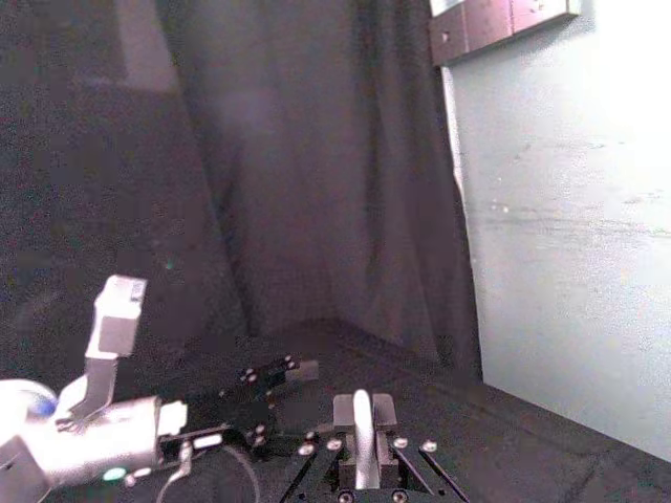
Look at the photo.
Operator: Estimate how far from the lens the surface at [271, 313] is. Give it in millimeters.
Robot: 870 millimeters
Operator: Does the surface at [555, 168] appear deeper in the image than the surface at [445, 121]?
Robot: no
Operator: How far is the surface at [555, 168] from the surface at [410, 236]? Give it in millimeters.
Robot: 308 millimeters
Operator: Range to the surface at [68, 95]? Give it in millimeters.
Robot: 652 millimeters
